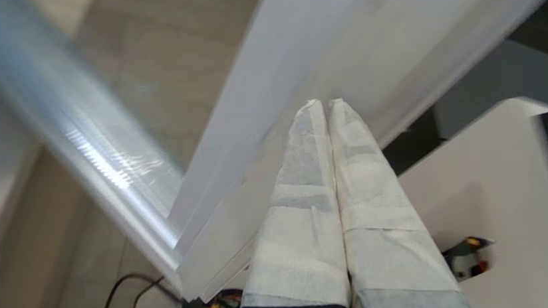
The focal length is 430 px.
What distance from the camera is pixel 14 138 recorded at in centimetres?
37.7

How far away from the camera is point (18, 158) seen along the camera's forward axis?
1.215 ft

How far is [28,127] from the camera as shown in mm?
391

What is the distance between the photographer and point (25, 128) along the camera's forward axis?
38.7 centimetres
